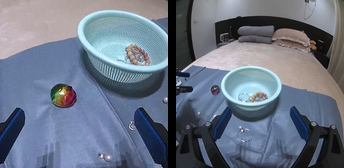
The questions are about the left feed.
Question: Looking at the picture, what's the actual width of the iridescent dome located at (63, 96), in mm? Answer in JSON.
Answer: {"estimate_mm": 46}

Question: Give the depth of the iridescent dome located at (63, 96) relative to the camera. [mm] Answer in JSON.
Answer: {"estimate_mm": 228}

